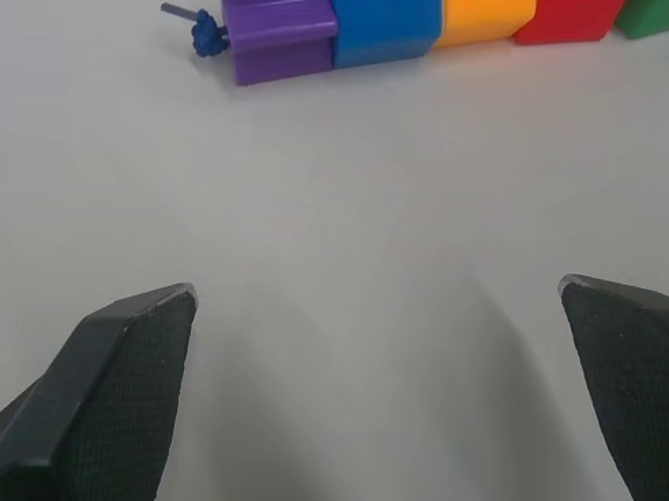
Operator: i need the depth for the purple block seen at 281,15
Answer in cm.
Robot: ~15.7 cm
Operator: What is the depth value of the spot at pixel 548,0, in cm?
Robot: ~16.7 cm
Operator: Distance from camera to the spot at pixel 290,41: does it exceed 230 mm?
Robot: no
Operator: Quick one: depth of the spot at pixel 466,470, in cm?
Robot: ~11.5 cm
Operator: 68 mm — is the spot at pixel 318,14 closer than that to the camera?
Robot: no
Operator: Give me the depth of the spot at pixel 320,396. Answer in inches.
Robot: ~4.9 in
